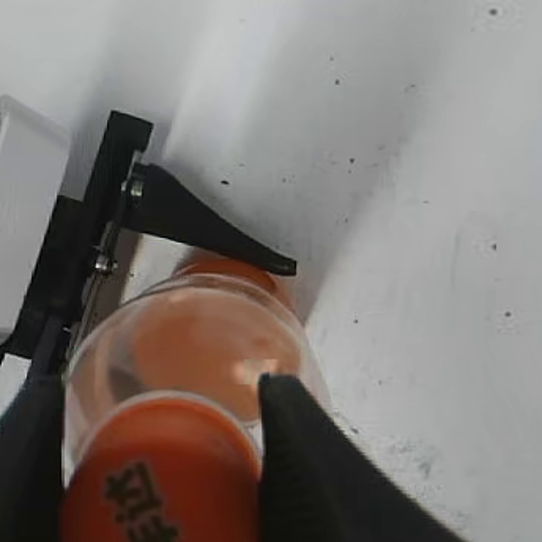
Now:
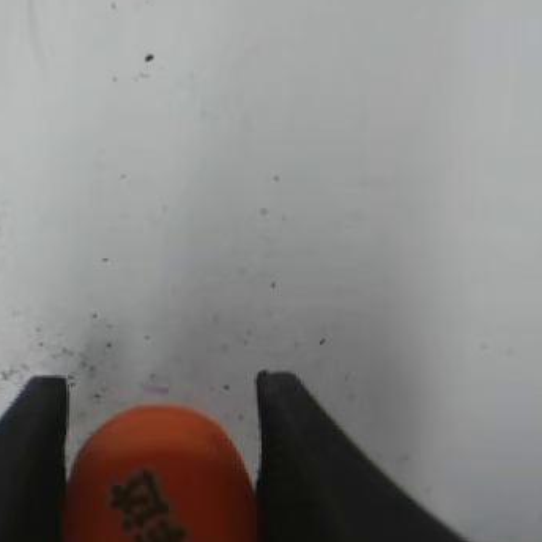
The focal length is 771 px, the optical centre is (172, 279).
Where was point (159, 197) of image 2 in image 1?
[491, 393]
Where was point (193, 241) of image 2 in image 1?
[501, 417]
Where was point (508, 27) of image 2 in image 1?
out of view
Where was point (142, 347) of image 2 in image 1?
[465, 458]
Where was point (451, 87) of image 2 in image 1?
out of view
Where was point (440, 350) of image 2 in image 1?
out of view
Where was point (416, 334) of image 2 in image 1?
out of view
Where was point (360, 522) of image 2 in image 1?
on the gripper
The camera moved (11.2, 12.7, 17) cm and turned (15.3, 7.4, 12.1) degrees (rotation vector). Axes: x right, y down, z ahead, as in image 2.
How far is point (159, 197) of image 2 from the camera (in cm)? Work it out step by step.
Same point in image 1: (491, 393)
Lens distortion: small
Corrected for the turn = (491, 393) rotated by (-15.3, -7.4, -12.1) degrees = (435, 542)
Shift in y = 542 − 197 = 345 px
Pixels from centre = 542 − 279 = 263 px
Depth = (focal length × move down − pixels from centre × move ahead) ÷ shift = (771 × 12.7 − 263 × 17) ÷ 345 = (9791.7 − 4471) ÷ 345 = 5320.7 ÷ 345 = 15.4 cm
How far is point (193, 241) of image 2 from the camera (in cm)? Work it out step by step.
Same point in image 1: (501, 417)
Lens distortion: small
Corrected for the turn = (501, 417) rotated by (-15.3, -7.4, -12.1) degrees = (452, 565)
Shift in y = 565 − 241 = 324 px
Pixels from centre = 565 − 279 = 286 px
Depth = (focal length × move down − pixels from centre × move ahead) ÷ shift = (771 × 12.7 − 286 × 17) ÷ 324 = (9791.7 − 4862) ÷ 324 = 4929.7 ÷ 324 = 15.2 cm
